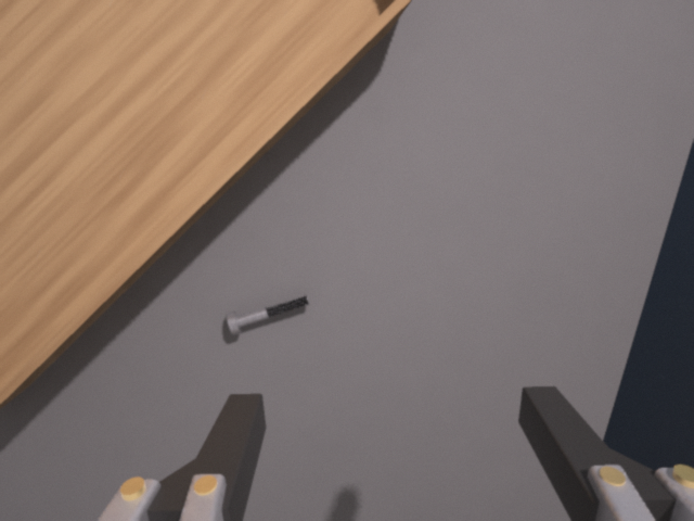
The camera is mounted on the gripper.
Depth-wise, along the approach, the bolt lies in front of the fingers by 3.5 inches.
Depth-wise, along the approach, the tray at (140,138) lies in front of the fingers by 4.0 inches.
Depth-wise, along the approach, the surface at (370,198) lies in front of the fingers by 4.7 inches.
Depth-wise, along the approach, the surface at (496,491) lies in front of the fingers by 3.8 inches.
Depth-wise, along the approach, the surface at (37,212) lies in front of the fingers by 3.4 inches.
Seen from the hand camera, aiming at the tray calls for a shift up.
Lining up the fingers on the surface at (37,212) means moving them 5.9 inches to the left and 1.4 inches up.
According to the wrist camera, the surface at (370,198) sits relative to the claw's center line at 1.4 inches up.
